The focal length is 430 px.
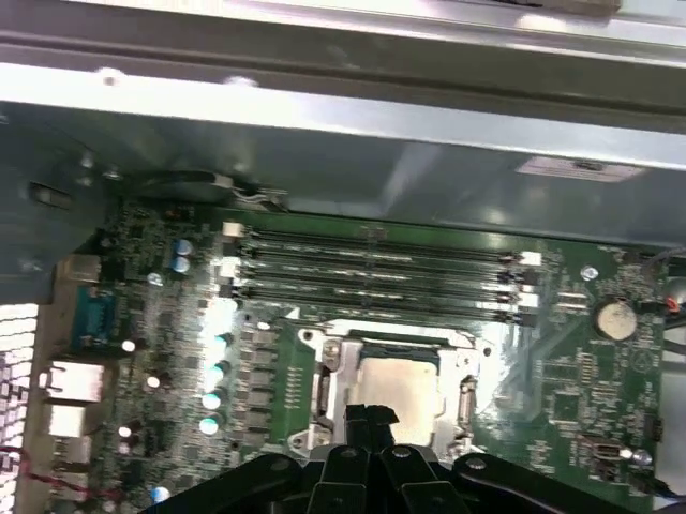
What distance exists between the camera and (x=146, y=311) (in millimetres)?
220

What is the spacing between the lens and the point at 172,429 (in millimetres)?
217

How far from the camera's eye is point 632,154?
3.01 inches

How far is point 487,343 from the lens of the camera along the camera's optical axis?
8.77 inches

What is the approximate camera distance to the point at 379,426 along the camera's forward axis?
0.457ft

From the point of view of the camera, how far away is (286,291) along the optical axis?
0.221m

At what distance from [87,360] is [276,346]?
87 millimetres

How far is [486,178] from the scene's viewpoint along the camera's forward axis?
0.134m

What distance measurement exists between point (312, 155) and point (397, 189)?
40 millimetres

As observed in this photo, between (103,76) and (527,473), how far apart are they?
126mm

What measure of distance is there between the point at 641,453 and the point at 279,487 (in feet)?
0.707

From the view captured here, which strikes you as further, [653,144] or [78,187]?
[78,187]

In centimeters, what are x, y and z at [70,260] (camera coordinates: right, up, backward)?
(-12.5, 0.0, -19.5)

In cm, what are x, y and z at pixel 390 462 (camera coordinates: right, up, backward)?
(1.3, -5.3, -11.2)

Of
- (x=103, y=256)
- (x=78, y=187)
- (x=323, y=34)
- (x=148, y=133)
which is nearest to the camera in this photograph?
(x=323, y=34)

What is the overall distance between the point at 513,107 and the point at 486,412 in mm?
186

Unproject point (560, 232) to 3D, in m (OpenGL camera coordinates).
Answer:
(0.111, 0.015, -0.215)

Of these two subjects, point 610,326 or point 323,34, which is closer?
point 323,34

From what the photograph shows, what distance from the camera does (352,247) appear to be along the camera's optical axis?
223 mm

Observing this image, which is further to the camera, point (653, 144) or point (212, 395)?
point (212, 395)

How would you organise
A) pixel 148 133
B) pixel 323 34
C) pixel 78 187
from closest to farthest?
pixel 323 34, pixel 148 133, pixel 78 187

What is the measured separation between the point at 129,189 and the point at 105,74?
0.336ft

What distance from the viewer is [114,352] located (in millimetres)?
211
